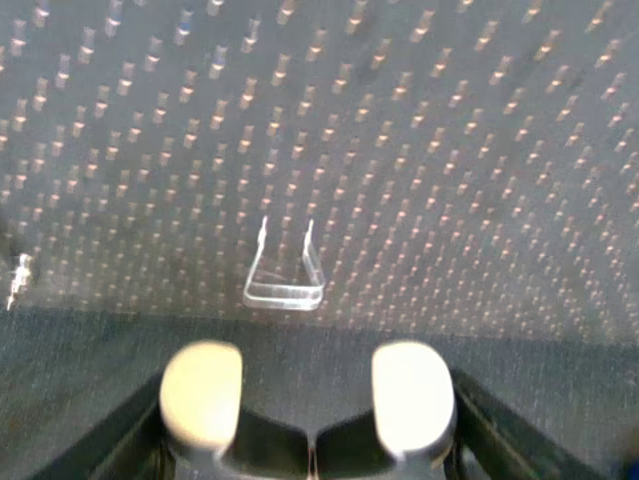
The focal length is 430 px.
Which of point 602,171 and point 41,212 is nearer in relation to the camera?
point 602,171

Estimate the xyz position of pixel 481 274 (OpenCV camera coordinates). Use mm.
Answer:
(113, 24, 308)

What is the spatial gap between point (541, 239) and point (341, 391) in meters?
0.176

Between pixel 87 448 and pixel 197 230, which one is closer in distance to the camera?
pixel 87 448

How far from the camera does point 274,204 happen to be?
9.74 inches

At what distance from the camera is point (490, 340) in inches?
14.75

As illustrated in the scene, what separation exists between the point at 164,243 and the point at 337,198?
11.9 centimetres

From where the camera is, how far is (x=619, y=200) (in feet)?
0.807

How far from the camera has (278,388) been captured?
320 millimetres

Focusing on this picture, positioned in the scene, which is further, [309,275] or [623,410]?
[623,410]

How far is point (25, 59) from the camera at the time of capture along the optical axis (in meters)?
0.171

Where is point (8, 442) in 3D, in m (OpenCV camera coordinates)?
(-0.203, 0.132, 0.269)

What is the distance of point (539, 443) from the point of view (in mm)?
65

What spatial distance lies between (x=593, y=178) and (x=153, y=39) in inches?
8.81

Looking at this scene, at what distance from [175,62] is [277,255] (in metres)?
0.144

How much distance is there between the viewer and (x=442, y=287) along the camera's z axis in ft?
1.060

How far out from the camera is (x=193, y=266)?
297 mm
